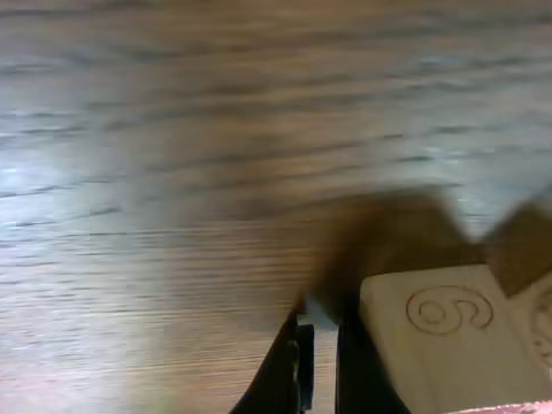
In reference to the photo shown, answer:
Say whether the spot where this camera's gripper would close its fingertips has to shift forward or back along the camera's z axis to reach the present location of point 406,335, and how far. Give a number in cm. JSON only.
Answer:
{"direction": "back", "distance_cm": 2.4}

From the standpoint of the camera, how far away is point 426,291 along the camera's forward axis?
7.7 cm

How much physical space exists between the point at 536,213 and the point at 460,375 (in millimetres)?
35

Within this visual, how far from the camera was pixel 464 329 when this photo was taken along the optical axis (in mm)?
71

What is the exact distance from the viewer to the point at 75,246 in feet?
0.242

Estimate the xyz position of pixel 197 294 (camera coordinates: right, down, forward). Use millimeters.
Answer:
(-17, 20, 85)

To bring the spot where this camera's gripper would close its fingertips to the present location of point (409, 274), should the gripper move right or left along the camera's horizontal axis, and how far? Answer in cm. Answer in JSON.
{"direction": "right", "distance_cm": 2.1}

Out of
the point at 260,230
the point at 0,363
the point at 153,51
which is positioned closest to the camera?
the point at 153,51

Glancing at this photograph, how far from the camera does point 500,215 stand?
71 millimetres

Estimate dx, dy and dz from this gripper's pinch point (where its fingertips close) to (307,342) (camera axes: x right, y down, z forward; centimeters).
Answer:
(0.0, -0.1, -0.5)

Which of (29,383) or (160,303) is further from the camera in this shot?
(29,383)

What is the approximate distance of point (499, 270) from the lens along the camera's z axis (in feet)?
0.268

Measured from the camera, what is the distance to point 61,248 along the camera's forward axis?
7.4 centimetres

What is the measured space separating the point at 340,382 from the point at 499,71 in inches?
2.33

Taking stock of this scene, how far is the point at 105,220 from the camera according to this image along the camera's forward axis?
0.069 metres

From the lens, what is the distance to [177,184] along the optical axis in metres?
0.064

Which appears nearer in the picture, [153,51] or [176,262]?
[153,51]

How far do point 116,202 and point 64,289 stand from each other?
2.9 centimetres

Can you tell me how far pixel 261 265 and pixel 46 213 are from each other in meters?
0.040

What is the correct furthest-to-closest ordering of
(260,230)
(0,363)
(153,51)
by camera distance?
(0,363), (260,230), (153,51)

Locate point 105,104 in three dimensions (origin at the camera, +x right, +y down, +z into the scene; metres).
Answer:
(-0.024, -0.014, 0.054)

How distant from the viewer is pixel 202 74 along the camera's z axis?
51mm

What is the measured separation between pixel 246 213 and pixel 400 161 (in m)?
0.029

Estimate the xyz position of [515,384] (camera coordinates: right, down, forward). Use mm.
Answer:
(44, 33, 64)

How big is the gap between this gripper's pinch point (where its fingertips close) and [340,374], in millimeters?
24

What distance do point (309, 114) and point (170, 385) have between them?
0.325ft

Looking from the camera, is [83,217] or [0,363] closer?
[83,217]
